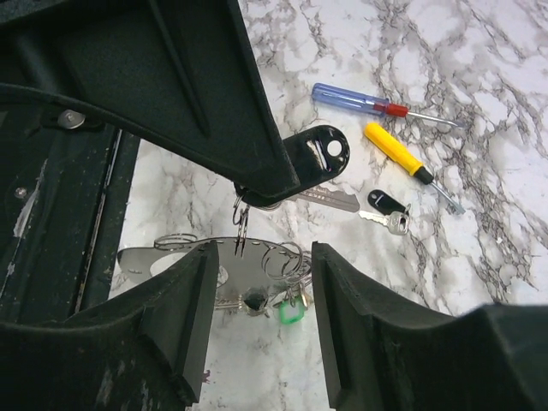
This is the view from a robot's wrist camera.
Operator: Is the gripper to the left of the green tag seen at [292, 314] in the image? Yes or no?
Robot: yes
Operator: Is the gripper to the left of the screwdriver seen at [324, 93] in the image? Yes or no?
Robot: yes
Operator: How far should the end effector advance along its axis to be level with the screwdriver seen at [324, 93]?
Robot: 0.297 m
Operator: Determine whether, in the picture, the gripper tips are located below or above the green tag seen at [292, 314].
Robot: above
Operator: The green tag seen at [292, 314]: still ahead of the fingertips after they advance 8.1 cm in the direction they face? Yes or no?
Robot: no
